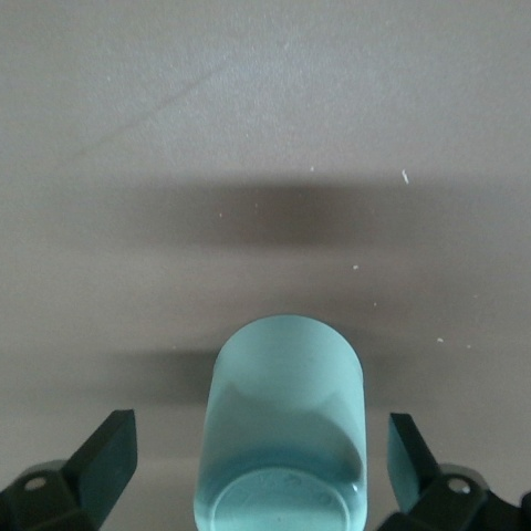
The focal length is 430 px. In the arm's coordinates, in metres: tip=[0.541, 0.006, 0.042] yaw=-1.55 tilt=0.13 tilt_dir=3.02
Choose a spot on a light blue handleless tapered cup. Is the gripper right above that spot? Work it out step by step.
Light blue handleless tapered cup: at (283, 454)
Spot straight below the gripper: (266, 423)
Error right in the picture ≈ 0.007 m
Error up in the picture ≈ 0.014 m, ignoring height (the point only appears below the landing spot because of the viewpoint)
Picture right, in the arm's axes = (cos(yaw), sin(yaw)) = (cos(-1.55), sin(-1.55)) = (0.021, -1.000)
Picture up, in the arm's axes = (-sin(yaw), cos(yaw)) = (1.000, 0.021)
Move = error right × picture right + error up × picture up = 0.007 × (0.021, -1.000) + 0.014 × (1.000, 0.021) = (0.014, -0.007) m
Target = tip + move = (0.541, 0.006) + (0.014, -0.007) = (0.555, -0.001) m
Length of the move = √(0.014² + (-0.007)²) = 0.016 m
Lined up (within 0.02 m)? 0.016 < 0.02, so yes
